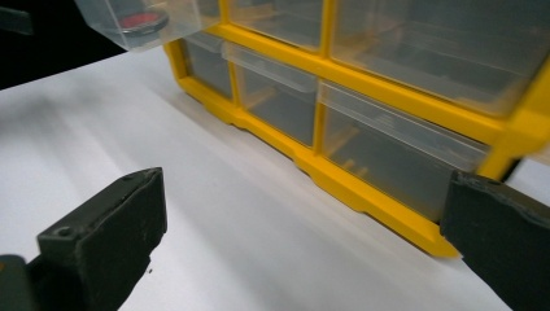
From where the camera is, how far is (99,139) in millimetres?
345

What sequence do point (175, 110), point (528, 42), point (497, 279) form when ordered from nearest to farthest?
point (497, 279) → point (528, 42) → point (175, 110)

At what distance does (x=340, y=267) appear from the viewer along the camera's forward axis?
212mm

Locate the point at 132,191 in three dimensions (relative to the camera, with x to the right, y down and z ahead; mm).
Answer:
(-37, 9, 73)

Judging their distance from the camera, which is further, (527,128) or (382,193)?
(382,193)

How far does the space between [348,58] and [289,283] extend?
0.543 feet

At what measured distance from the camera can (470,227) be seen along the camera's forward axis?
7.7cm

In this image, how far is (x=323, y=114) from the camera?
0.24 m

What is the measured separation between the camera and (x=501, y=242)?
0.225 feet

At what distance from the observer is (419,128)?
0.17 m

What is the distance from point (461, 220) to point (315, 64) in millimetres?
160

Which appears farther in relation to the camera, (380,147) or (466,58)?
(380,147)

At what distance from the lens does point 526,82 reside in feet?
0.43

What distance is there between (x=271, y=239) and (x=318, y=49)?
0.15 meters

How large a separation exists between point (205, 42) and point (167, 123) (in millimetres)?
121

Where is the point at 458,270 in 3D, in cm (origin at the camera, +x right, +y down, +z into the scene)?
(13.6, 8.5, 20.7)

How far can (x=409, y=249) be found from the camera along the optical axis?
0.723ft

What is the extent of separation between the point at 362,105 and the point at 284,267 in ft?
0.43

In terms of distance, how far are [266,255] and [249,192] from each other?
6.8 cm

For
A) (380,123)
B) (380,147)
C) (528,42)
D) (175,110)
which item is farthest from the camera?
(175,110)

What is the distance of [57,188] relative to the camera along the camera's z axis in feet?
0.94

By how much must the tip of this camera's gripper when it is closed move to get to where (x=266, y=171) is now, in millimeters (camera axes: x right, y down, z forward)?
(-17, 10, 179)

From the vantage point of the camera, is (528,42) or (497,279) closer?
(497,279)

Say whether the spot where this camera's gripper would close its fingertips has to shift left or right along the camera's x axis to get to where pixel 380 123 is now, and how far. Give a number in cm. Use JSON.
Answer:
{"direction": "right", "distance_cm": 6.2}

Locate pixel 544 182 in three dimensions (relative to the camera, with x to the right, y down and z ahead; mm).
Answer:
(255, 25, 265)

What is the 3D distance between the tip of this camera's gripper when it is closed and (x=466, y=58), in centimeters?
11.2

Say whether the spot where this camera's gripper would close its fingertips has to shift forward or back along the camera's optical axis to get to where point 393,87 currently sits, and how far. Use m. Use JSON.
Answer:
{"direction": "forward", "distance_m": 0.065}
